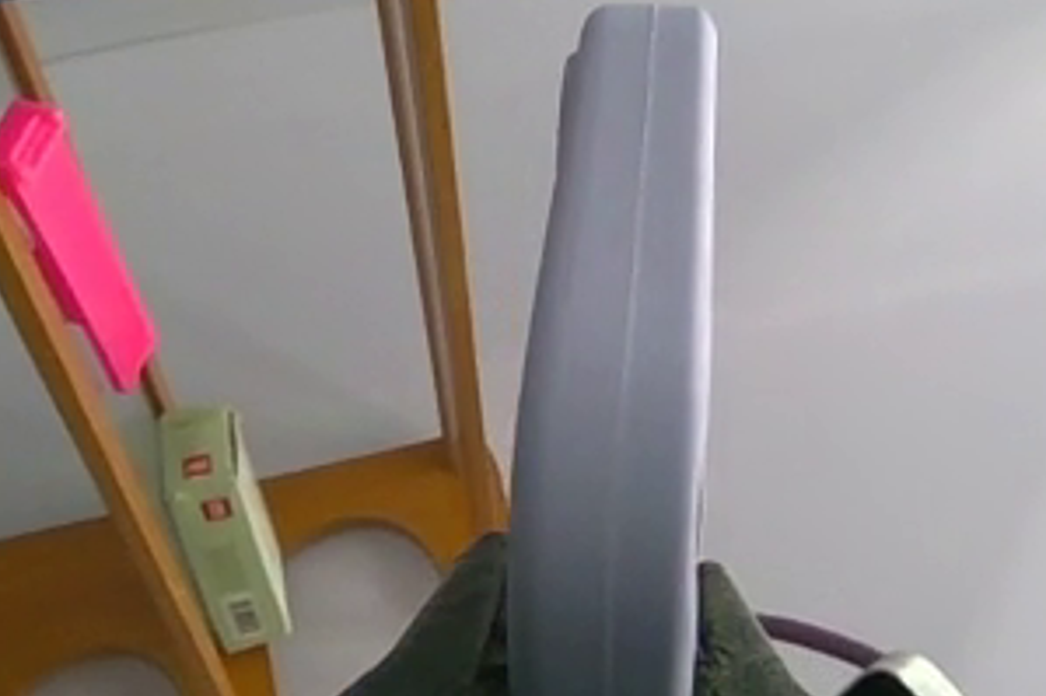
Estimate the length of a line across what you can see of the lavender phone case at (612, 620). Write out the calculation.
Real size ≈ 1.3 cm
Edges: (505, 615), (697, 624)
Size in pixels = √((697 - 505)² + (624 - 615)²) = 192 px
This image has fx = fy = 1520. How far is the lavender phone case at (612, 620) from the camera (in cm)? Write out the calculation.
Distance from the camera = focal length · real size / size in pixels = 1520 · 1.3 / 192 = 10.3 cm
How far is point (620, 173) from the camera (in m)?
0.116
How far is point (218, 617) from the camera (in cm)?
71.6
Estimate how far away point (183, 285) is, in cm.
84.1
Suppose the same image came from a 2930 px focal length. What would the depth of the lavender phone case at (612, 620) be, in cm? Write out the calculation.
Distance from the camera = focal length · real size / size in pixels = 2930 · 1.3 / 192 = 19.8 cm
